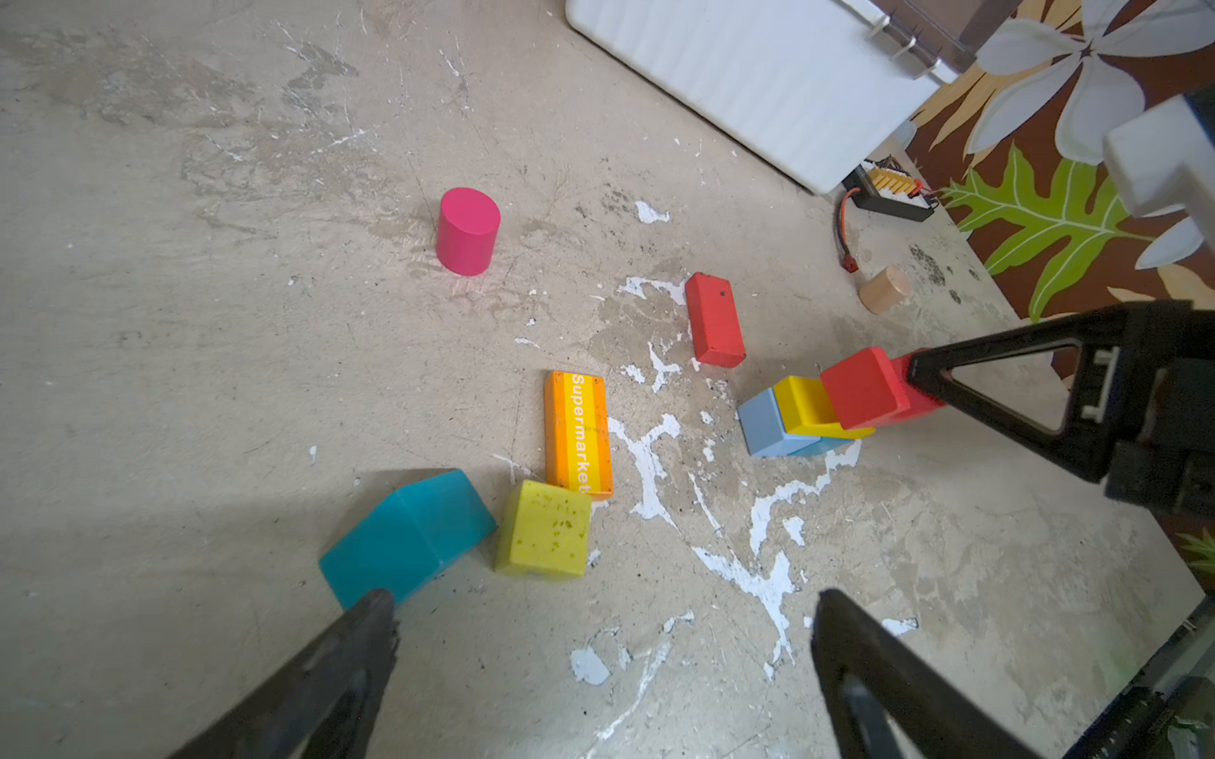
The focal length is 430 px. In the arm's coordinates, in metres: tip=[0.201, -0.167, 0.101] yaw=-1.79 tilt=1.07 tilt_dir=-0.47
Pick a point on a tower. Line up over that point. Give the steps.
Tower: at (800, 421)
Where the gripper would land: (503, 637)
Error right in the picture ≈ 0.139 m
Error up in the picture ≈ 0.092 m
Picture right, in the arm's axes = (cos(yaw), sin(yaw)) = (cos(-1.79), sin(-1.79)) = (-0.217, -0.976)
Picture up, in the arm's axes = (-sin(yaw), cos(yaw)) = (0.976, -0.217)
Move = error right × picture right + error up × picture up = 0.139 × (-0.217, -0.976) + 0.092 × (0.976, -0.217) = (0.060, -0.156) m
New position = tip + move = (0.201, -0.167) + (0.060, -0.156) = (0.261, -0.323) m
Length of the move = √(0.060² + (-0.156)²) = 0.167 m
Lined up before the move (within 0.02 m)? 0.167 ≥ 0.02, so no
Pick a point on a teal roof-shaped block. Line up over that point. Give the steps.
Teal roof-shaped block: at (407, 536)
Where the gripper would land: (503, 637)
Error right in the picture ≈ -0.042 m
Error up in the picture ≈ 0.028 m
Picture right, in the arm's axes = (cos(yaw), sin(yaw)) = (cos(-1.79), sin(-1.79)) = (-0.217, -0.976)
Picture up, in the arm's axes = (-sin(yaw), cos(yaw)) = (0.976, -0.217)
Move = error right × picture right + error up × picture up = -0.042 × (-0.217, -0.976) + 0.028 × (0.976, -0.217) = (0.036, 0.035) m
New position = tip + move = (0.201, -0.167) + (0.036, 0.035) = (0.237, -0.132) m
Length of the move = √(0.036² + 0.035²) = 0.050 m
Lined up before the move (within 0.02 m)? 0.050 ≥ 0.02, so no
